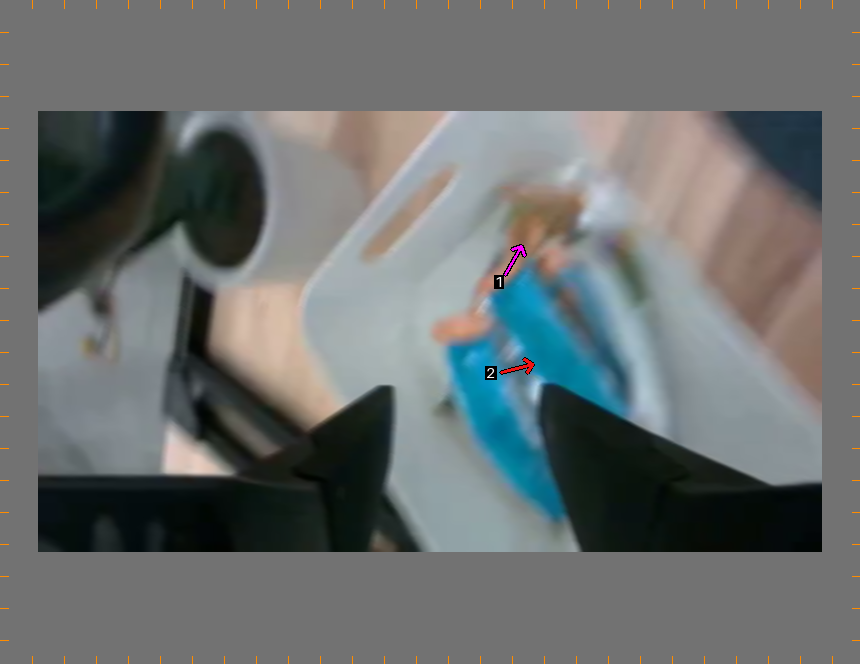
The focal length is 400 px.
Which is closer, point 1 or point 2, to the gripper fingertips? Point 2.
